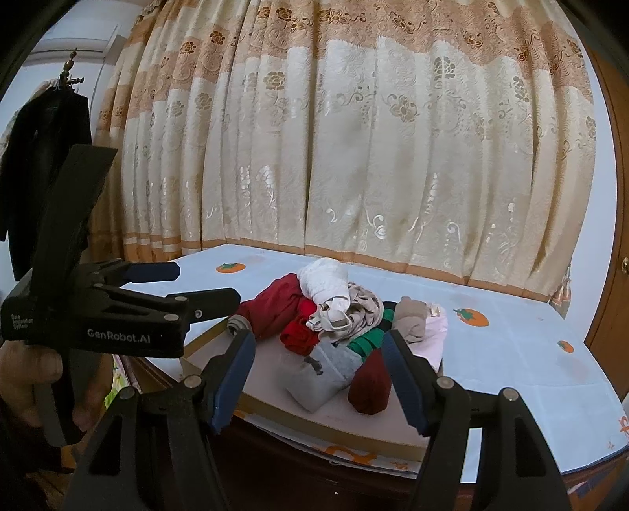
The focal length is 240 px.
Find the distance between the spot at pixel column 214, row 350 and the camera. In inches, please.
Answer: 11.8 inches.
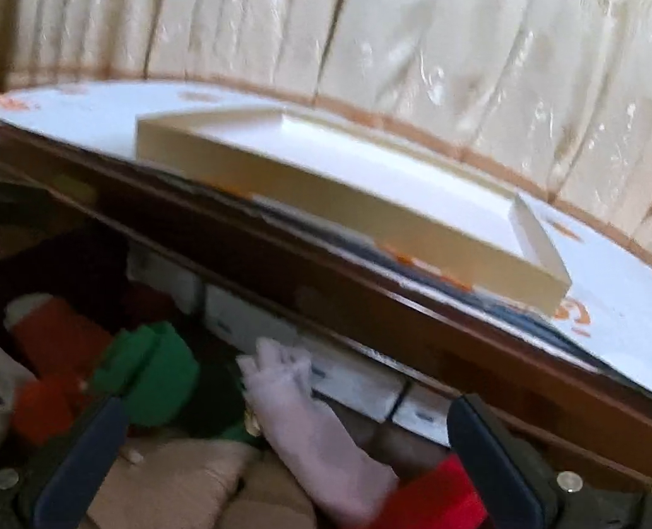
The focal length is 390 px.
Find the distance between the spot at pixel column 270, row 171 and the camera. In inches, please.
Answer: 8.7 inches.
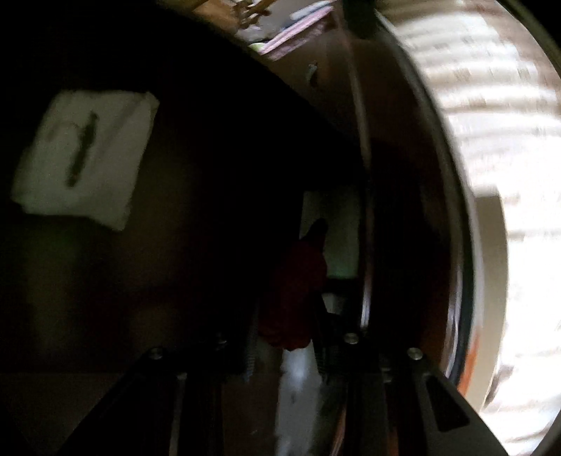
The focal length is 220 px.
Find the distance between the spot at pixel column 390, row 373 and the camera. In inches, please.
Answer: 2.3 inches.
